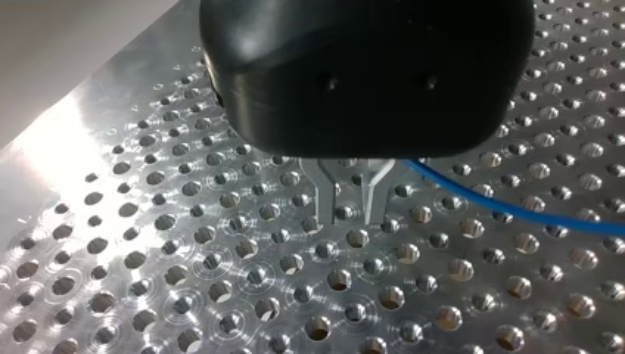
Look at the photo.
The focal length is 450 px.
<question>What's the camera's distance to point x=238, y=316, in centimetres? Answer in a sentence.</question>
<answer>The range from the camera to point x=238, y=316 is 16.2 centimetres.</answer>
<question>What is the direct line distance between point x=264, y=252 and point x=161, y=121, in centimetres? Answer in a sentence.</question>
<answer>The distance from point x=264, y=252 to point x=161, y=121 is 10.5 centimetres.</answer>
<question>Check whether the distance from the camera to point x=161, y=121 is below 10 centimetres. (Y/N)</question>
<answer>N</answer>
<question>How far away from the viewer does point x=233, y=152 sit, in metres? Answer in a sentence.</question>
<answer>The distance between the lens and point x=233, y=152 is 0.218 metres.</answer>
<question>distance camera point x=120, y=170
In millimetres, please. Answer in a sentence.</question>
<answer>The z-distance from the camera to point x=120, y=170 is 217 millimetres.</answer>
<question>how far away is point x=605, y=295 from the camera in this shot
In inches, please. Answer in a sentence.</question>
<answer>From where the picture was taken, point x=605, y=295 is about 6.1 inches away.</answer>
